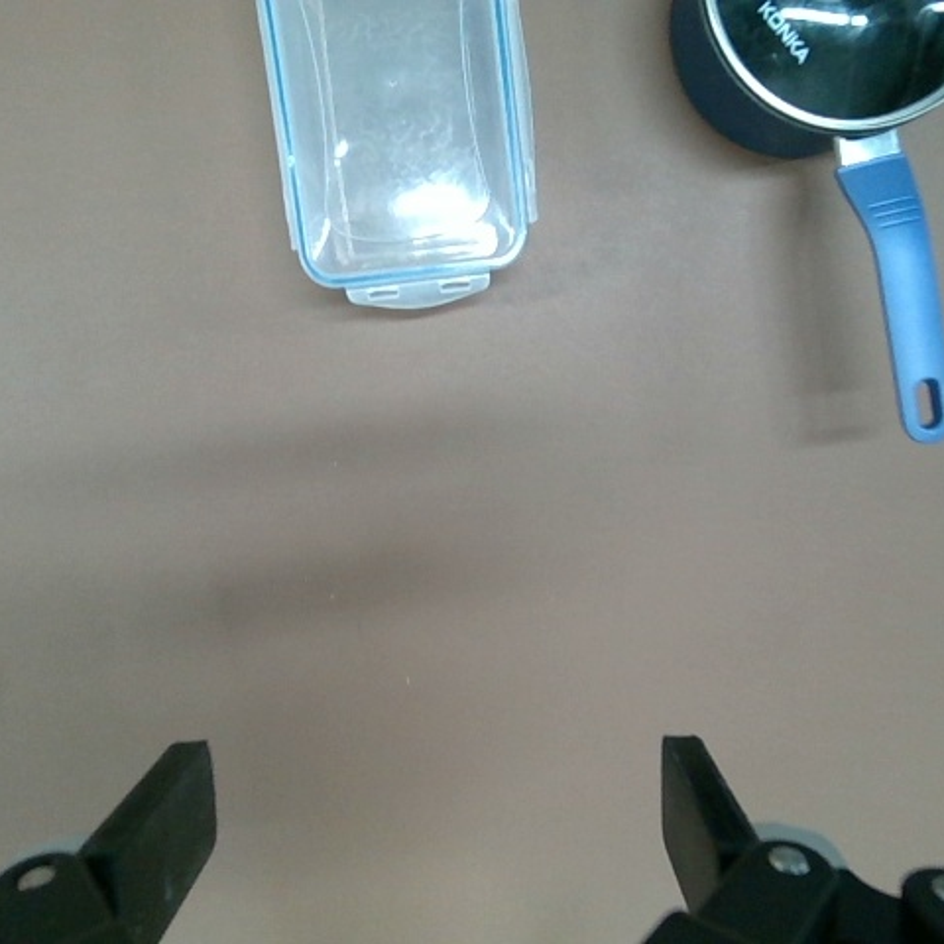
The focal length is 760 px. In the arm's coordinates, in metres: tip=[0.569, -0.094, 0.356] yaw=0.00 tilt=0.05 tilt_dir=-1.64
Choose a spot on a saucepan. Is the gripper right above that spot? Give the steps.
Saucepan: at (848, 69)
Going straight down, the gripper lands at: (469, 477)
Error right in the image: about 0.210 m
Error up in the image: about 0.234 m
Image right, in the arm's axes = (cos(yaw), sin(yaw)) = (cos(0.00), sin(0.00)) = (1.000, 0.000)
Image up, in the arm's axes = (-sin(yaw), cos(yaw)) = (0.000, 1.000)
Move = error right * image right + error up * image up = 0.210 * (1.000, 0.000) + 0.234 * (0.000, 1.000) = (0.210, 0.234) m
Goal = tip + move = (0.569, -0.094) + (0.210, 0.234) = (0.779, 0.140) m
Distance to move = sqrt(0.210^2 + 0.234^2) = 0.314 m
Lined up (within 0.02 m)? 0.314 >= 0.02, so no
